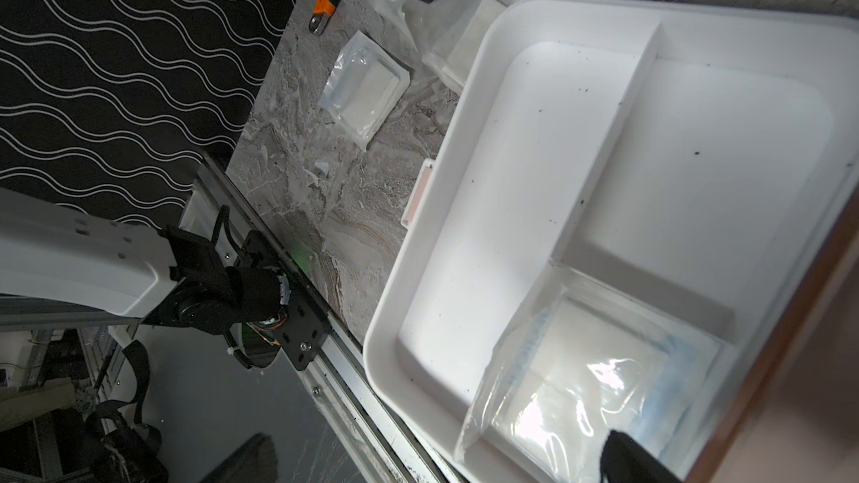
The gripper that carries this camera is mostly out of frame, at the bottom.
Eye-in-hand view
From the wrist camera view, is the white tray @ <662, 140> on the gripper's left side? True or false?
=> False
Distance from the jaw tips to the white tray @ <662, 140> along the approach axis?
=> 10 cm
